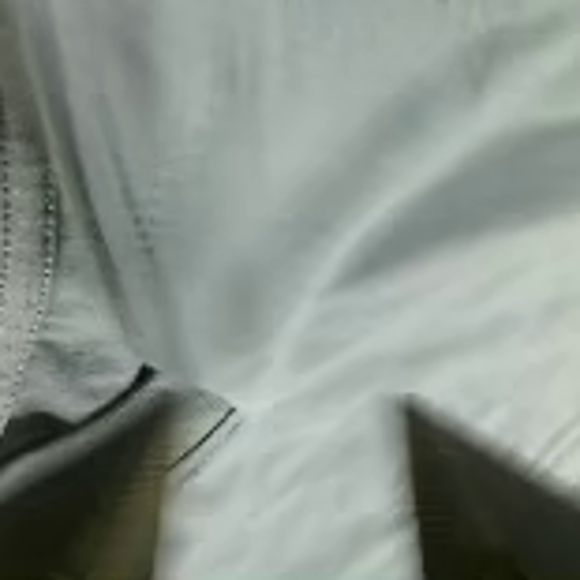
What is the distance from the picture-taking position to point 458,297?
0.258 meters

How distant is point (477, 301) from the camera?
10.35 inches

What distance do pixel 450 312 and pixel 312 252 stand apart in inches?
2.30

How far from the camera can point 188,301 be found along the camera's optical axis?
21.0 centimetres

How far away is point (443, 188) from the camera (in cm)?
23.2

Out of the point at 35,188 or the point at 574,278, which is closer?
the point at 35,188

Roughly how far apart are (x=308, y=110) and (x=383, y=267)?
0.055 metres

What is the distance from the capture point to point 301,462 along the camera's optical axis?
0.262 m

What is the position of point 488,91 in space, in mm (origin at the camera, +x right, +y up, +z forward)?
(49, 49, 221)

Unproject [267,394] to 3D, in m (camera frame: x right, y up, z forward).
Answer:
(-0.006, -0.028, 0.240)

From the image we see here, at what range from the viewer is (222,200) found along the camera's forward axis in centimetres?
20.0

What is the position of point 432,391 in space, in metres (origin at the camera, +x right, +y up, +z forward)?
(0.044, -0.031, 0.275)

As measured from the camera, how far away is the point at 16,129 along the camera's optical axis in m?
0.169

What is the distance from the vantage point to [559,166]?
0.816 ft

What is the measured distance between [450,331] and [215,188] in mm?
99

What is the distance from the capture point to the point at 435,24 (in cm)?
20.3

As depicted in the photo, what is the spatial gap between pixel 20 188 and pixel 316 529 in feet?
0.515

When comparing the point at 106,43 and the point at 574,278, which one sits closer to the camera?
the point at 106,43

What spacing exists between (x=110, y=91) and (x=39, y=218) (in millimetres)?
29

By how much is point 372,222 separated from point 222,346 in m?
0.049

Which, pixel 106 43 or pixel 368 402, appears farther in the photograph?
pixel 368 402
